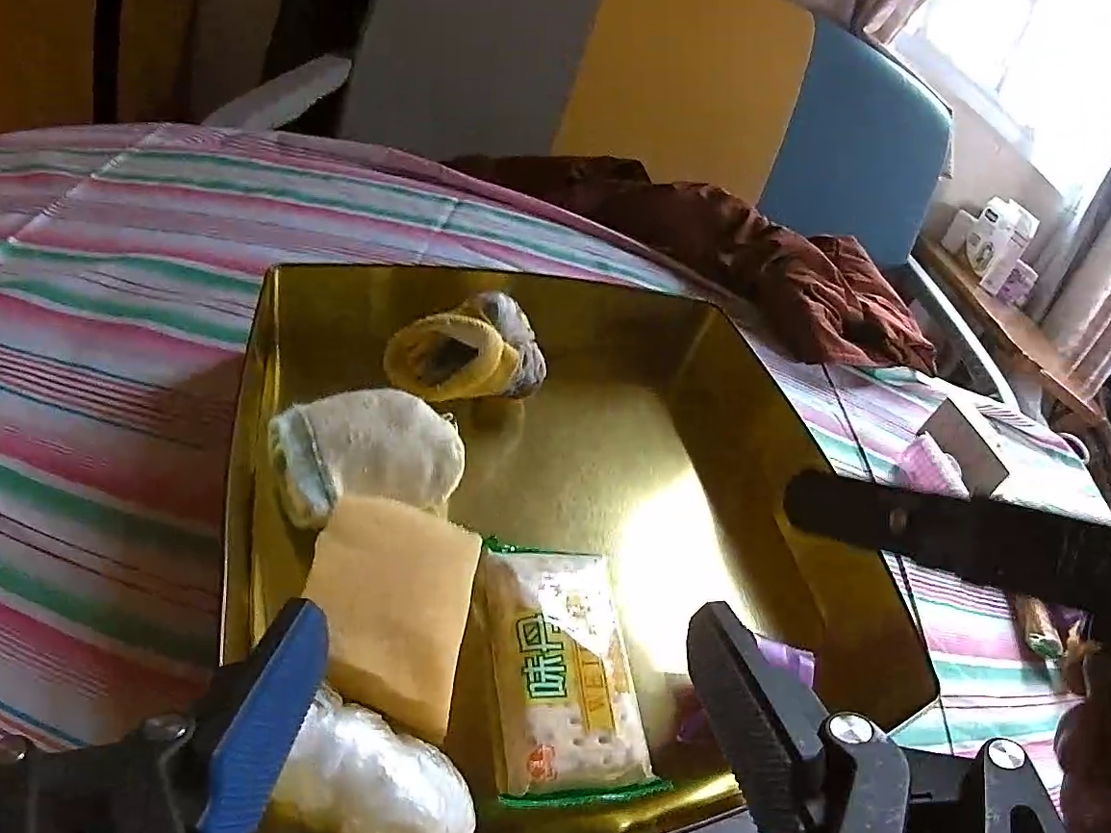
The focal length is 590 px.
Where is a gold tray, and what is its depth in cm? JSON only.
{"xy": [700, 391], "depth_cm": 37.1}
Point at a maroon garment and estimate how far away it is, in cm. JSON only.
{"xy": [796, 256], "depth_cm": 46.1}
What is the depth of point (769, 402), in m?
0.315
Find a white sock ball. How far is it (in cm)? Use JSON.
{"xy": [364, 450], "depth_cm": 22.7}
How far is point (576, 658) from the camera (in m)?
0.199
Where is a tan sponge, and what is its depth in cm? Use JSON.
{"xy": [393, 607], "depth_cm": 18.5}
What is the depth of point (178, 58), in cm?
95.6
